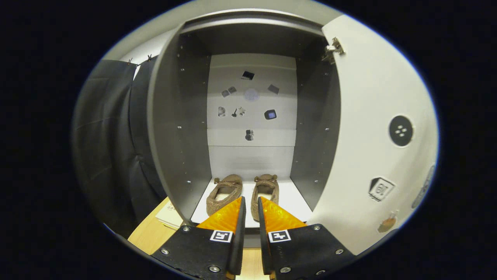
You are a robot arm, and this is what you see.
<question>depth of the surface at (246, 136)
Use centimeters.</question>
<answer>48.6 cm.</answer>
<question>Looking at this photo, what's the depth of the pale booklet at pixel (170, 216)? Use centimeters.</question>
<answer>41.3 cm.</answer>
<question>Taking 56 cm as the threshold, is the shoe cabinet at pixel (182, 128) beyond it from the camera?</question>
<answer>No.</answer>
<question>camera-to-surface at (278, 81) minus camera-to-surface at (222, 193)? Use centimeters.</question>
<answer>8.4 cm.</answer>
<question>Does the surface at (152, 123) or the surface at (315, 193) sit farther from the camera?</question>
<answer>The surface at (315, 193).</answer>
<question>camera to the surface at (300, 121) distance pls
Use centimeters.</question>
<answer>43.0 cm.</answer>
<question>Guess how far the surface at (281, 146) is from the lens. Use centimeters.</question>
<answer>49.8 cm.</answer>
<question>Please compute the straight-line distance between the pale booklet at pixel (170, 216) and the shoe cabinet at pixel (182, 128). Use centimeters.</question>
<answer>49.8 cm.</answer>
